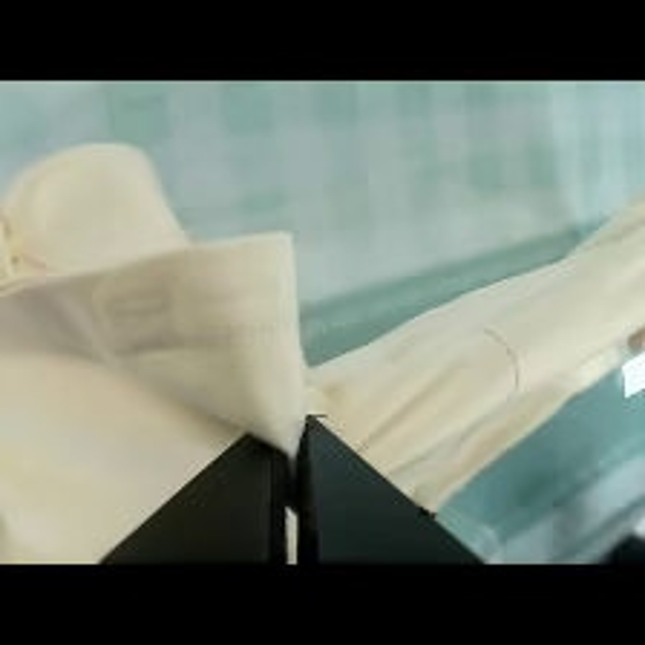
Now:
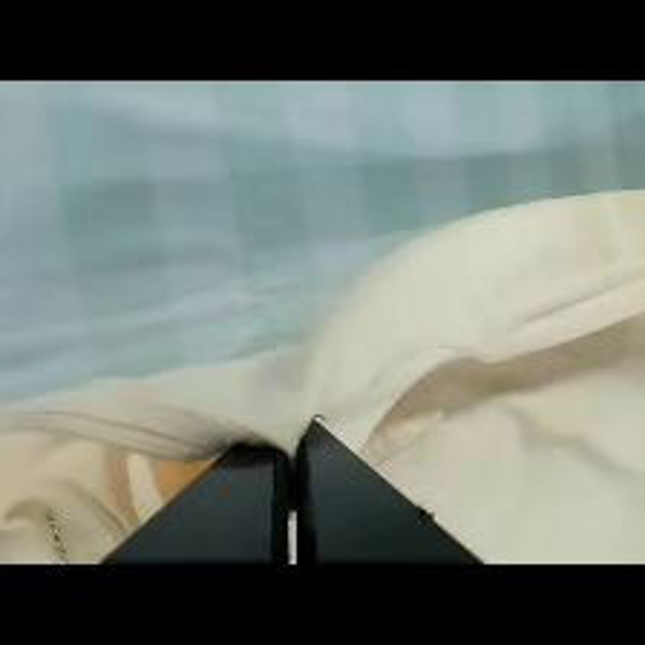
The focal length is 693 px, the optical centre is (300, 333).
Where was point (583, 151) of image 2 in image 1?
out of view
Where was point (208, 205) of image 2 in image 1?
out of view
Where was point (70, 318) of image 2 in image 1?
out of view
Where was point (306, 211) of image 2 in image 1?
out of view
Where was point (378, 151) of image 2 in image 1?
out of view
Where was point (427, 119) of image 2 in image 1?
out of view
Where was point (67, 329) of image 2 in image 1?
out of view
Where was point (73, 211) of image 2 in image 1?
out of view
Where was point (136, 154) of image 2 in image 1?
out of view
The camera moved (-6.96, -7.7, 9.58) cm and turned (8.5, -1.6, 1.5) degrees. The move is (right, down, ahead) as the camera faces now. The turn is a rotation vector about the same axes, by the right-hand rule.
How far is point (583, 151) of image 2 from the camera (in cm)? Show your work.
Same point in image 1: out of view, so can't triangulate
Depth ≈ 47.3 cm
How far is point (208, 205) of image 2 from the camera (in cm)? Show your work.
Same point in image 1: out of view, so can't triangulate
Depth ≈ 31.7 cm
